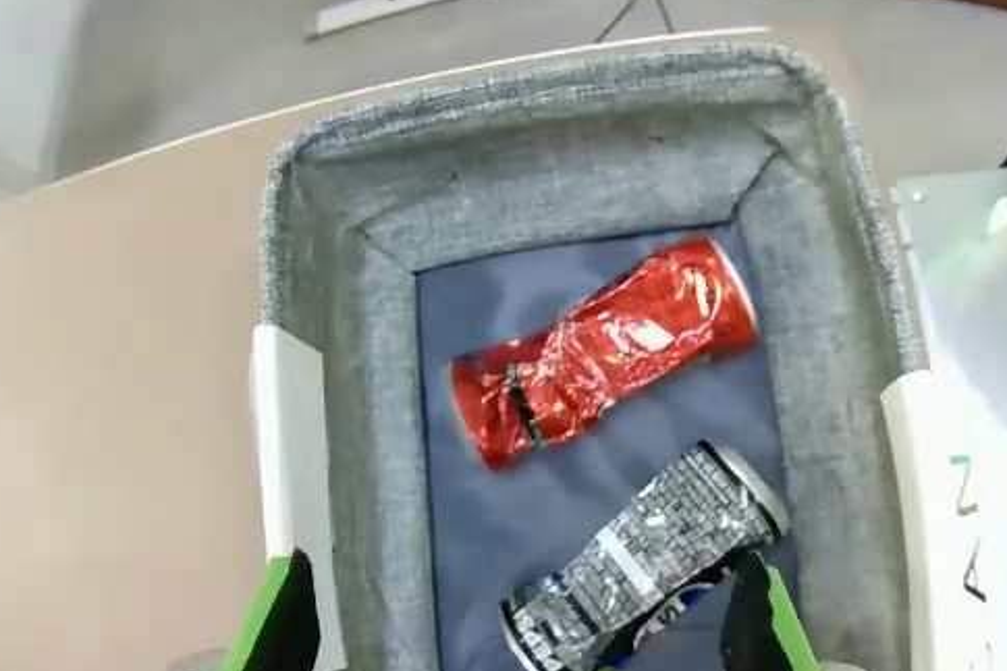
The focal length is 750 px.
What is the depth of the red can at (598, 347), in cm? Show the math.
Actual span ≈ 4.3 cm
Edge pixels: (577, 306), (625, 398)
Span in pixels = √((625 − 577)² + (398 − 306)²) = 104 px
Distance from the camera = focal length × actual span / span in pixels = 750 × 4.3 / 104 = 31.0 cm
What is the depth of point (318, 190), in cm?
28.8
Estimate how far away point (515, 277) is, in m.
0.339
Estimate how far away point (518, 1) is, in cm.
122.6
